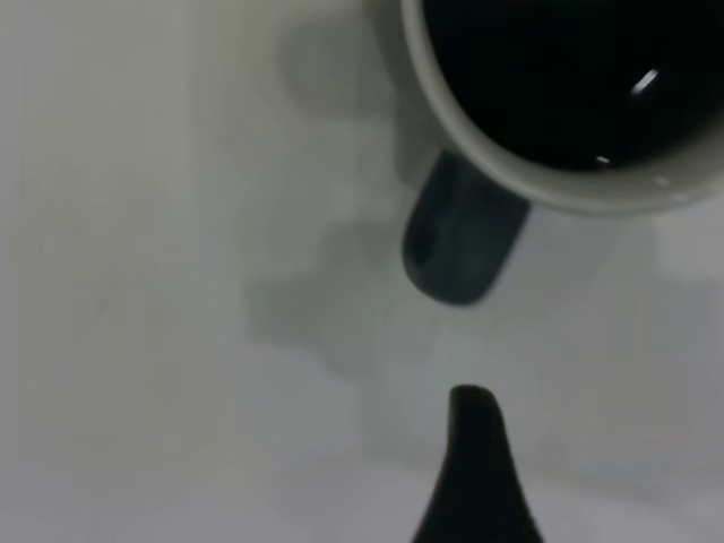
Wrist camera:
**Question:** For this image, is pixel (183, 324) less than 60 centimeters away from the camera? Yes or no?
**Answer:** yes

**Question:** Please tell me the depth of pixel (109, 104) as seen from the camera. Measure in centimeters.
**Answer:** 23.2 centimeters

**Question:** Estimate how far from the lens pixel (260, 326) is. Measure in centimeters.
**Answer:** 25.7 centimeters

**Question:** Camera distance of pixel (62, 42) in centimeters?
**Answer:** 22.6 centimeters

